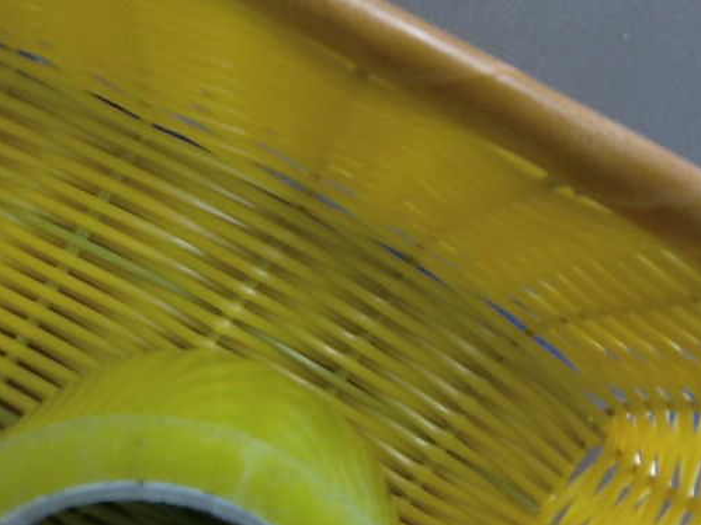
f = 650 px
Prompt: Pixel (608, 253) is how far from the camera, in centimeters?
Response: approximately 12.5 cm

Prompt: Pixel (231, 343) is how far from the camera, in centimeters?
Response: approximately 16.1 cm

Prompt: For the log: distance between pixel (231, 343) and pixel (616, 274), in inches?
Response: approximately 3.5 in

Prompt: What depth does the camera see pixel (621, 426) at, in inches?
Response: approximately 6.5 in

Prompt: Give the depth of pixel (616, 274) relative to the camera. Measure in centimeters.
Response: approximately 13.0 cm

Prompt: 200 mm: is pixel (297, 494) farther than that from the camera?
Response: nope

